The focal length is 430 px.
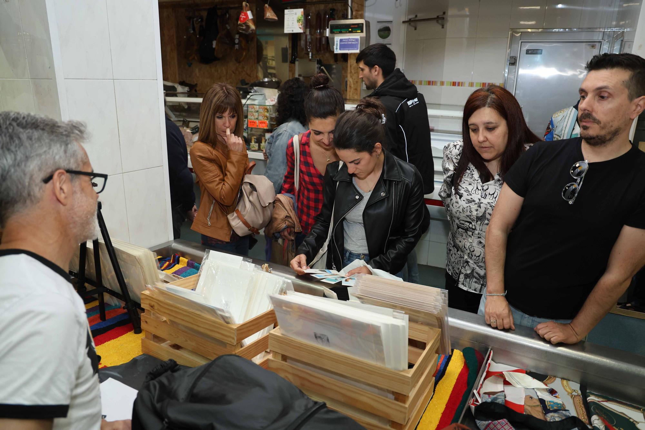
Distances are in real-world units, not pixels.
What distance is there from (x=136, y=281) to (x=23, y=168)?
3.08ft

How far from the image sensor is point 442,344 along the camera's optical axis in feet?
4.48

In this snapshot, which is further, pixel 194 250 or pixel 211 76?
pixel 211 76

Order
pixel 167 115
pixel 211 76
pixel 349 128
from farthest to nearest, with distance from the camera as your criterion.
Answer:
pixel 211 76
pixel 167 115
pixel 349 128

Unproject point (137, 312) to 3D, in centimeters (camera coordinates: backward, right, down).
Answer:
(-179, -77, 41)

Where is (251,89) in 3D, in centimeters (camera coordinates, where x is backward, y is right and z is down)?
(-517, -86, -152)

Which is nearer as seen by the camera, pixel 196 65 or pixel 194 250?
pixel 194 250

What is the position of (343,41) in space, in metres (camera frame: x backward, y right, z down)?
(-5.14, 0.25, -2.08)

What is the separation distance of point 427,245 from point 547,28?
136 inches

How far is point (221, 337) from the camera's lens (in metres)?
1.32

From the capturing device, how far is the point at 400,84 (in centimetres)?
330

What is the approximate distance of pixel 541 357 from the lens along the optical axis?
4.60 feet

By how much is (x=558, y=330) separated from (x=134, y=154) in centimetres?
205

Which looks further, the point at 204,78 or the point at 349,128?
the point at 204,78

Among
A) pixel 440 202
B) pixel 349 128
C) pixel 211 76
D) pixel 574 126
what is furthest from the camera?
pixel 211 76

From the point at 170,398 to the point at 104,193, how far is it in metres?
1.44

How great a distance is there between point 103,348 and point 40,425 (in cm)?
84

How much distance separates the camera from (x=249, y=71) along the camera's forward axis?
323 inches

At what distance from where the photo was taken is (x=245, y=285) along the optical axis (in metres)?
1.49

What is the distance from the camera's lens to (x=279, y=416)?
3.02ft

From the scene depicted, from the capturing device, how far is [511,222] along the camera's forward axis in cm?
172

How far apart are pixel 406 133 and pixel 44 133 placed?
2678 millimetres

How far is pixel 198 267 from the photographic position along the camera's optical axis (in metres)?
2.12
